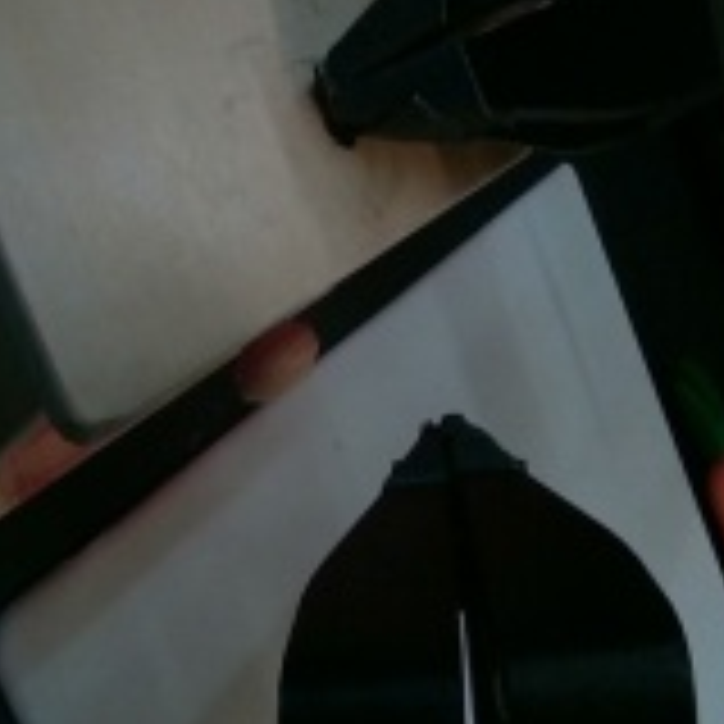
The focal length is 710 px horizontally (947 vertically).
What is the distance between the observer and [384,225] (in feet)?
0.606

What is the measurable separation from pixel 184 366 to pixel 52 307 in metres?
0.024

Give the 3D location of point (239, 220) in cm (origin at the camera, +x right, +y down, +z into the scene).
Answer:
(-2.6, -2.3, 15.5)

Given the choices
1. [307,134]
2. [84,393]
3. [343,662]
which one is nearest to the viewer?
[343,662]

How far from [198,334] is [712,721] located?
0.104 meters

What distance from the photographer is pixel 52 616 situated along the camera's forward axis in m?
0.214

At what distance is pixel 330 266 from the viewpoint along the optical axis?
6.66 inches

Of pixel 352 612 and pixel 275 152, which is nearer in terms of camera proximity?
pixel 352 612

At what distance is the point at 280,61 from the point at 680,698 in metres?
0.141

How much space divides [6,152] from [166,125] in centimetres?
3.2

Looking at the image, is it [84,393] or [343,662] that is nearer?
[343,662]

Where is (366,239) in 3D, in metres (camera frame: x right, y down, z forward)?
(0.001, -0.023, 0.179)

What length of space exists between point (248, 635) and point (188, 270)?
0.443ft

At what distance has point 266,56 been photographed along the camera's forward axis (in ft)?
0.562

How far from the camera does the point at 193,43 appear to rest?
0.158 meters

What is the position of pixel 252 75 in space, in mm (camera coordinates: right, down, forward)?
(-25, -50, 167)

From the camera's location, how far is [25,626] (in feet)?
0.688

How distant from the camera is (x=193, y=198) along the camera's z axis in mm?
149

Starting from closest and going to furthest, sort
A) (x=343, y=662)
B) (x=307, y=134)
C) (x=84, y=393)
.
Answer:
(x=343, y=662) → (x=84, y=393) → (x=307, y=134)

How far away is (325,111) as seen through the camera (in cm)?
18.1

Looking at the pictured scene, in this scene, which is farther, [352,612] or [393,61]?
[393,61]

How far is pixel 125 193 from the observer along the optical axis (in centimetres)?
14.0

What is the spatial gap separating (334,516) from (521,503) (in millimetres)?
185
